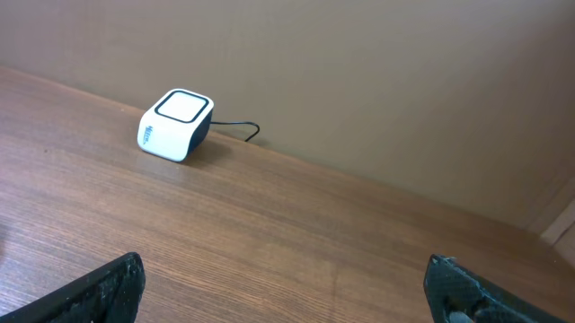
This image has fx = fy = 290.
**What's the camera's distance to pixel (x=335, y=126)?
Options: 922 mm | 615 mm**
615 mm

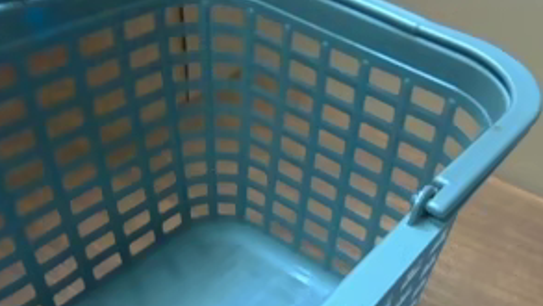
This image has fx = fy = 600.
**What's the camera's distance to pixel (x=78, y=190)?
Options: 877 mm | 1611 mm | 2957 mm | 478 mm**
478 mm

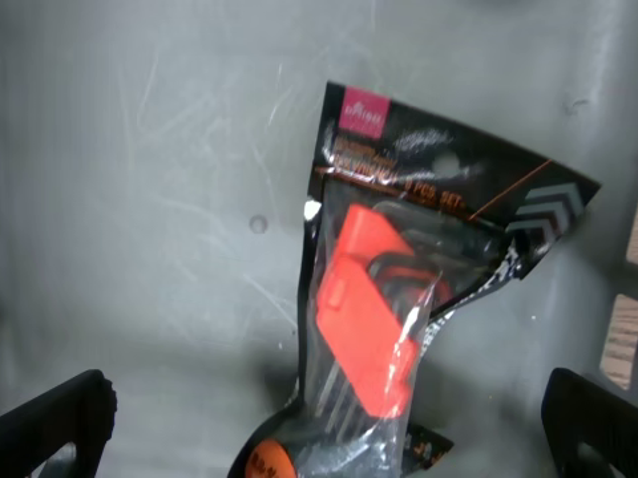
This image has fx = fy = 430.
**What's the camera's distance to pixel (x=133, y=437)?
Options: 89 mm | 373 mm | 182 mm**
182 mm

